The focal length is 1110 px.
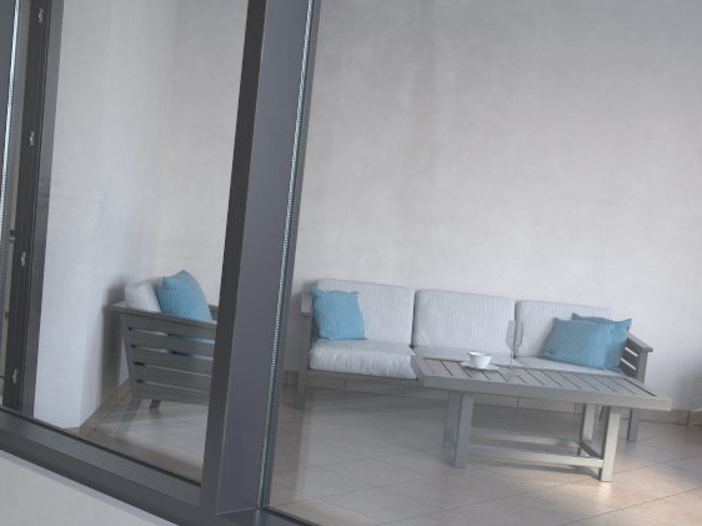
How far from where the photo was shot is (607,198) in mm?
1976

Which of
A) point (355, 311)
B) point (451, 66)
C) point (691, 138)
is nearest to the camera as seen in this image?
point (691, 138)

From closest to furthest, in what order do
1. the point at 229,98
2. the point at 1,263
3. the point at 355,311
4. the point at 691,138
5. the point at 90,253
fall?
the point at 691,138 < the point at 355,311 < the point at 229,98 < the point at 90,253 < the point at 1,263

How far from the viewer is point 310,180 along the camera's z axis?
2.48 m

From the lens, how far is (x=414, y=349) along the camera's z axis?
2.26m

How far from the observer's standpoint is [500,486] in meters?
2.10

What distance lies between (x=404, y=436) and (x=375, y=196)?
506mm

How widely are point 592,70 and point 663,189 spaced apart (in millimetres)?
263

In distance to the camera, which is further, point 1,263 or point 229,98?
point 1,263

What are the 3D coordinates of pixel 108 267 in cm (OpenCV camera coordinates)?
(-65, 1, 298)

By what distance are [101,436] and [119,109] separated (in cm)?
88

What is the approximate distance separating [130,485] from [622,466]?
50.1 inches

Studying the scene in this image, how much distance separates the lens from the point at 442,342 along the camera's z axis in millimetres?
2210

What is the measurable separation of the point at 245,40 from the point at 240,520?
1.06 meters

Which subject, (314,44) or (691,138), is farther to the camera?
(314,44)

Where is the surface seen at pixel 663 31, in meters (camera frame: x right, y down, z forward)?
(0.54, -0.39, 1.92)

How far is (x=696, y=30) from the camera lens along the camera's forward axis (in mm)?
1879

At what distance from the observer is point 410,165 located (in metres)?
2.29

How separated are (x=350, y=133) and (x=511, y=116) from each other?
41 centimetres

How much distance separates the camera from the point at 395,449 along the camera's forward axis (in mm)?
2278

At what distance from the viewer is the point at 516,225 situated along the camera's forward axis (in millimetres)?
2103

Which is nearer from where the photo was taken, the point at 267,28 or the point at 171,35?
the point at 267,28

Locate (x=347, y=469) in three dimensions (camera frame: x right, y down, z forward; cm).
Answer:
(-1, 44, 236)
